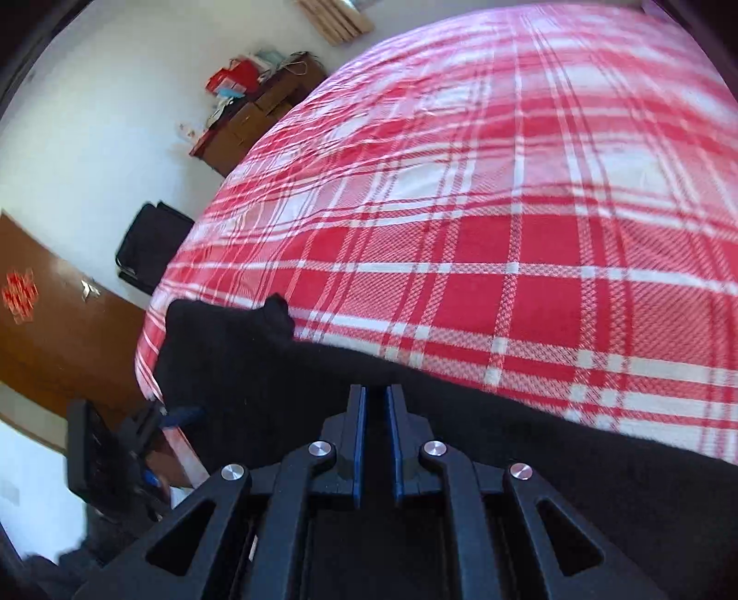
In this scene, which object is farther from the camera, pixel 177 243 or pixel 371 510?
pixel 177 243

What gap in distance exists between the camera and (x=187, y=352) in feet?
0.880

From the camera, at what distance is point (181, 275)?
439 millimetres

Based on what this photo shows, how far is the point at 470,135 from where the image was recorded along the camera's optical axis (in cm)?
19.3

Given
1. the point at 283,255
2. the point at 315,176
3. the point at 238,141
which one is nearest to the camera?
the point at 283,255

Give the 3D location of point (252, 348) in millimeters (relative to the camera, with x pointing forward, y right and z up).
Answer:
(203, -91, -23)

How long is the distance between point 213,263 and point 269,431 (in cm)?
30.7

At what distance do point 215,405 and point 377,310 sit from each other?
0.560ft

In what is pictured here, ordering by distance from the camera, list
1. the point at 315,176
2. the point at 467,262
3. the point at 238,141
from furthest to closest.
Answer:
1. the point at 238,141
2. the point at 315,176
3. the point at 467,262

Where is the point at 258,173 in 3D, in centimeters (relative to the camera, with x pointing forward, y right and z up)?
(47.4, -22.1, 28.2)

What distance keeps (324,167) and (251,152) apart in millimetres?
427

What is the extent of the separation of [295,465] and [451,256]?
5.22 inches

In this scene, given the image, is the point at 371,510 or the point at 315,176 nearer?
the point at 371,510

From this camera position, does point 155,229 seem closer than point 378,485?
No

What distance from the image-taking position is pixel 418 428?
0.089m

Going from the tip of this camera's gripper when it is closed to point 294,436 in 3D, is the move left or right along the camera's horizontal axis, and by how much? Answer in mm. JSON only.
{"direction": "left", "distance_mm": 47}

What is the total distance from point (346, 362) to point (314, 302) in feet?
0.241

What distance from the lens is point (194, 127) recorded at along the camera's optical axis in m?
1.440

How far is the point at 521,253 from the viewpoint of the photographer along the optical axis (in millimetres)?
128

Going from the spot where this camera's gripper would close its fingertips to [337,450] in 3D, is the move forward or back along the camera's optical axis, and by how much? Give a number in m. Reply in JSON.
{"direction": "back", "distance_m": 0.050}

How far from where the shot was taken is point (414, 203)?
0.194 metres

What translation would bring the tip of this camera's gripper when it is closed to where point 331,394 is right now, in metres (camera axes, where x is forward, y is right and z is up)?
(0.017, -0.022, -0.004)

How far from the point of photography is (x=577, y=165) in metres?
0.125

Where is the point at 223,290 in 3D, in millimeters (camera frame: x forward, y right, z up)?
(314, -182, 34)

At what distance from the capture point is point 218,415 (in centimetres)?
20.9

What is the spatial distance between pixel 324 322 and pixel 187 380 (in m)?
0.190

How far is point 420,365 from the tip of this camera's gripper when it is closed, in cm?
2.7
